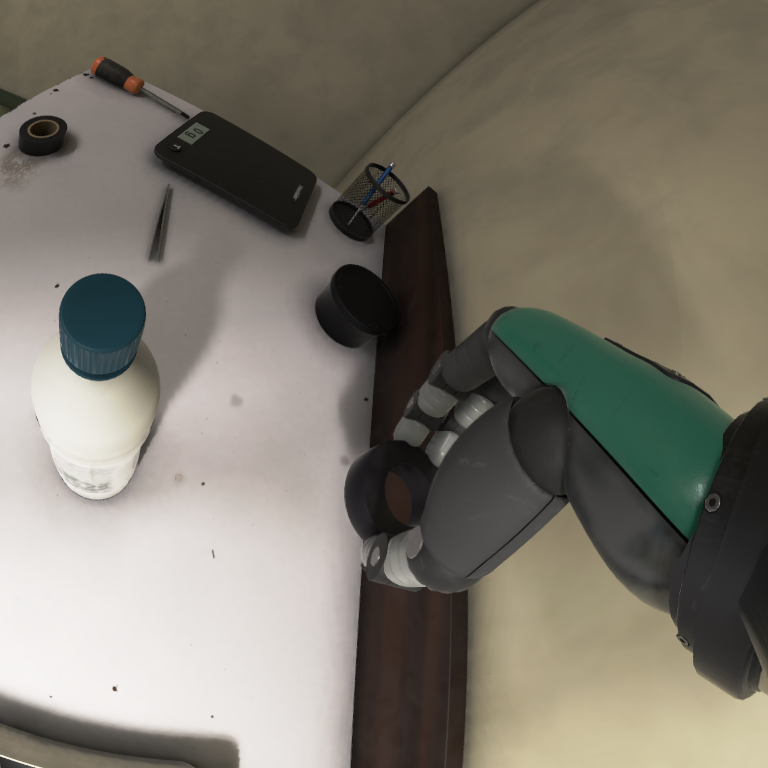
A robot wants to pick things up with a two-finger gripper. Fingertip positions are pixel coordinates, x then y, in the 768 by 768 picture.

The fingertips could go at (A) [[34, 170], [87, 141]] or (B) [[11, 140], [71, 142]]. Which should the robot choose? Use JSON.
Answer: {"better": "B", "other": "misses"}

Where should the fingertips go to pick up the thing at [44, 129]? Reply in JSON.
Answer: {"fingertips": [[10, 141], [72, 138]]}

